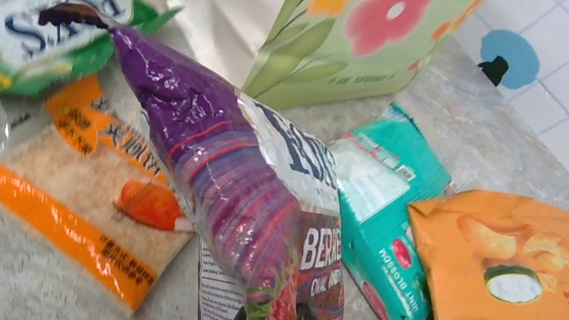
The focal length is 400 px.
Operator: Which is it for the purple packet at <254, 179> to reach the teal packet at <388, 169>: farther from the camera, or closer to it?
Robot: farther
Operator: Taking the bag at <305, 20> as the fixed target, in which direction, right or left, must the orange packet at <77, 174> travel within the frame?
Robot: right
Operator: Moving the purple packet at <254, 179> so it sits at the orange packet at <77, 174>: farther from the camera, or closer to the camera?
Robot: farther
Operator: With the orange packet at <77, 174> as the reference, is the purple packet at <254, 179> to its left or right in the image?
Robot: right
Operator: Relative to where the purple packet at <254, 179> is, is the bag at <305, 20> farther from the lens or closer to it?
Robot: farther
